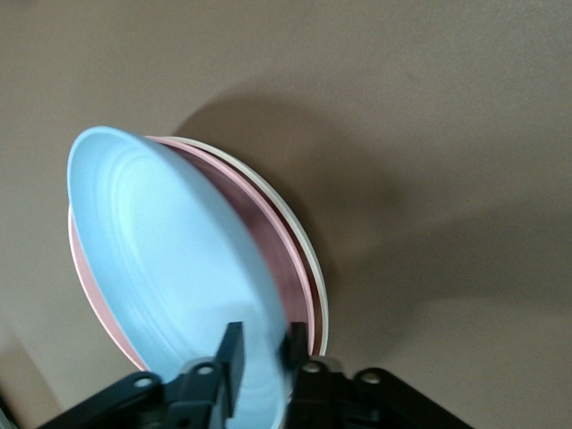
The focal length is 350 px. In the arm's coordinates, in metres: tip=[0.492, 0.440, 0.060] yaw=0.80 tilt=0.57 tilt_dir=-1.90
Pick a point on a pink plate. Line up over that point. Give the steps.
Pink plate: pixel (273, 246)
Where the gripper would land: (295, 309)
Error right in the picture ≈ -0.016 m
Error up in the picture ≈ 0.032 m
Picture right, in the arm's axes = (cos(yaw), sin(yaw)) = (cos(0.80), sin(0.80)) = (0.697, 0.717)
Picture up, in the arm's axes = (-sin(yaw), cos(yaw)) = (-0.717, 0.697)
Move = error right × picture right + error up × picture up = -0.016 × (0.697, 0.717) + 0.032 × (-0.717, 0.697) = (-0.034, 0.011) m
Goal = tip + move = (0.492, 0.440) + (-0.034, 0.011) = (0.458, 0.451) m
Distance to move = √((-0.034)² + 0.011²) = 0.036 m
Lined up before moving (within 0.02 m)? 0.036 ≥ 0.02, so no
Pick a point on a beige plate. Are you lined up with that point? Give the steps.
Beige plate: pixel (308, 259)
Where the gripper would land: (295, 309)
Error right in the picture ≈ 0.004 m
Error up in the picture ≈ 0.028 m
Picture right, in the arm's axes = (cos(yaw), sin(yaw)) = (cos(0.80), sin(0.80)) = (0.697, 0.717)
Picture up, in the arm's axes = (-sin(yaw), cos(yaw)) = (-0.717, 0.697)
Move = error right × picture right + error up × picture up = 0.004 × (0.697, 0.717) + 0.028 × (-0.717, 0.697) = (-0.017, 0.022) m
Goal = tip + move = (0.492, 0.440) + (-0.017, 0.022) = (0.475, 0.462) m
Distance to move = √((-0.017)² + 0.022²) = 0.028 m
Lined up (within 0.02 m)? 0.028 ≥ 0.02, so no
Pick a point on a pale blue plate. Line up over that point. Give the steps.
Pale blue plate: pixel (171, 259)
Where the gripper would land: (295, 309)
Error right in the picture ≈ -0.086 m
Error up in the picture ≈ 0.013 m
Picture right, in the arm's axes = (cos(yaw), sin(yaw)) = (cos(0.80), sin(0.80)) = (0.697, 0.717)
Picture up, in the arm's axes = (-sin(yaw), cos(yaw)) = (-0.717, 0.697)
Move = error right × picture right + error up × picture up = -0.086 × (0.697, 0.717) + 0.013 × (-0.717, 0.697) = (-0.069, -0.053) m
Goal = tip + move = (0.492, 0.440) + (-0.069, -0.053) = (0.423, 0.387) m
Distance to move = √((-0.069)² + (-0.053)²) = 0.087 m
Lined up before moving (within 0.02 m)? 0.087 ≥ 0.02, so no
